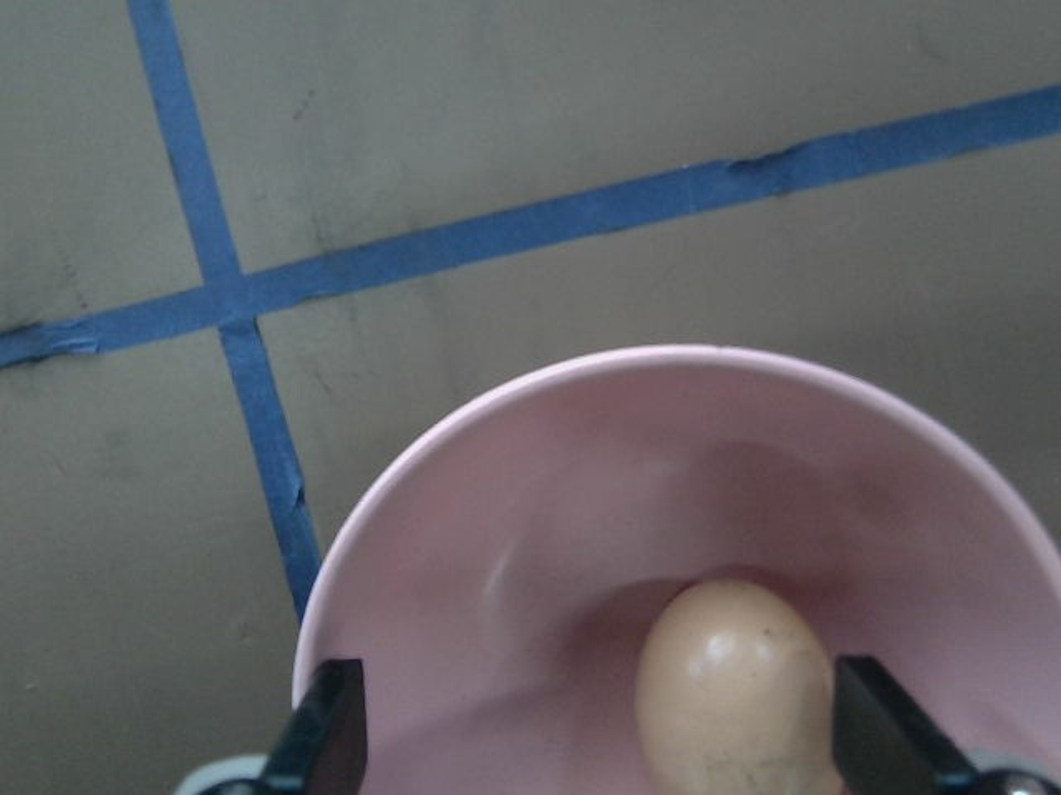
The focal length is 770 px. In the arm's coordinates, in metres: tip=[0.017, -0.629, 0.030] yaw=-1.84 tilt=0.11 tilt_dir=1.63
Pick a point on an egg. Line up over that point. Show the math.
Egg: pixel (736, 679)
Spot straight below the gripper: (596, 632)
Error right in the image ~ 0.028 m
Error up in the image ~ 0.006 m (measured parallel to the ground, though from here the point appears below the landing spot)
Image right, in the arm's axes = (cos(yaw), sin(yaw)) = (cos(-1.84), sin(-1.84)) = (-0.266, -0.964)
Image up, in the arm's axes = (-sin(yaw), cos(yaw)) = (0.964, -0.266)
Move = error right * image right + error up * image up = 0.028 * (-0.266, -0.964) + 0.006 * (0.964, -0.266) = (-0.002, -0.029) m
New position = tip + move = (0.017, -0.629) + (-0.002, -0.029) = (0.015, -0.658) m
Length of the move = sqrt((-0.002)**2 + (-0.029)**2) = 0.029 m
Lined up already (within 0.02 m)? 0.029 >= 0.02, so no
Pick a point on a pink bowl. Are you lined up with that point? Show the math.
Pink bowl: pixel (496, 448)
Spot straight below the gripper: (596, 632)
Error right in the image ~ -0.019 m
Error up in the image ~ 0.050 m
Image right, in the arm's axes = (cos(yaw), sin(yaw)) = (cos(-1.84), sin(-1.84)) = (-0.266, -0.964)
Image up, in the arm's axes = (-sin(yaw), cos(yaw)) = (0.964, -0.266)
Move = error right * image right + error up * image up = -0.019 * (-0.266, -0.964) + 0.050 * (0.964, -0.266) = (0.053, 0.005) m
New position = tip + move = (0.017, -0.629) + (0.053, 0.005) = (0.070, -0.624) m
Length of the move = sqrt(0.053**2 + 0.005**2) = 0.053 m
Lined up (within 0.02 m)? 0.053 >= 0.02, so no
